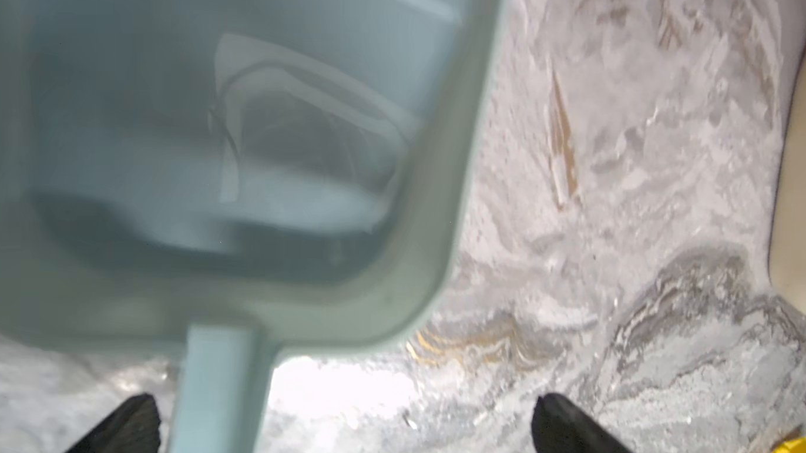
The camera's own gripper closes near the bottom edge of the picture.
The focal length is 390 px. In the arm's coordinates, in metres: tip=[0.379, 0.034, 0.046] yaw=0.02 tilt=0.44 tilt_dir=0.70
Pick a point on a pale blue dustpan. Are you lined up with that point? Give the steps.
Pale blue dustpan: at (192, 109)
Spot straight below the gripper: (304, 337)
Offset right in the picture ≈ -0.029 m
Offset up in the picture ≈ 0.069 m
Picture right, in the arm's axes = (cos(yaw), sin(yaw)) = (cos(0.02), sin(0.02)) = (1.000, 0.020)
Picture up, in the arm's axes = (-sin(yaw), cos(yaw)) = (-0.020, 1.000)
Move = offset right · picture right + offset up · picture up = -0.029 · (1.000, 0.020) + 0.069 · (-0.020, 1.000) = (-0.030, 0.068) m
Target = tip + move = (0.379, 0.034) + (-0.030, 0.068) = (0.349, 0.102) m
Distance to move = √((-0.030)² + 0.068²) = 0.074 m
Lined up (within 0.02 m)? 0.074 ≥ 0.02, so no
